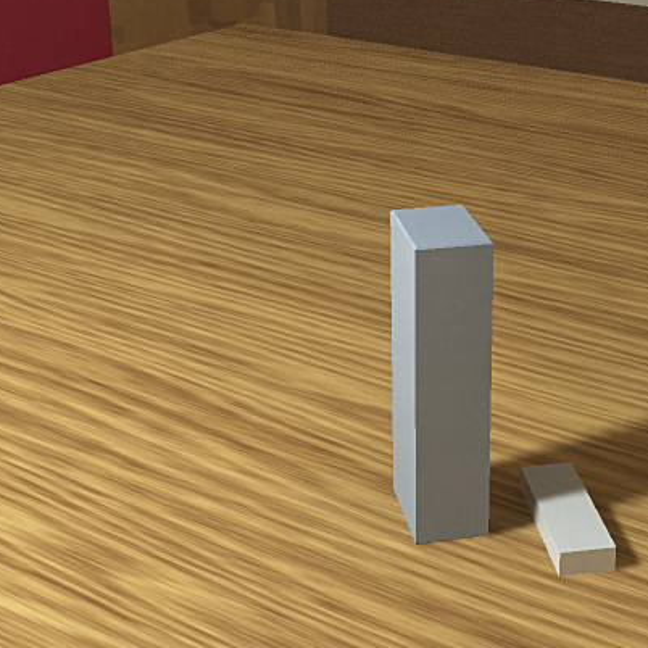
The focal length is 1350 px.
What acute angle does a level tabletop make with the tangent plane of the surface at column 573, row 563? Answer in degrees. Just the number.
90
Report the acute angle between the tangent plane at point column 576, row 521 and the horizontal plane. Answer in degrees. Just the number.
0
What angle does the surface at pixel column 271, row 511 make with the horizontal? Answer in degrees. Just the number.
0
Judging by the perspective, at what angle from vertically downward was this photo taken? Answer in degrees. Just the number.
66
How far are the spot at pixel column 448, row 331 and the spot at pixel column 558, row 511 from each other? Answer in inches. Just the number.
3.5
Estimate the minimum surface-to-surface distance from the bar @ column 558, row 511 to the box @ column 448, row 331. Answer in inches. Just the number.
0.8
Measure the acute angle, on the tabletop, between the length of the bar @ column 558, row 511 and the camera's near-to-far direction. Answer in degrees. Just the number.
5
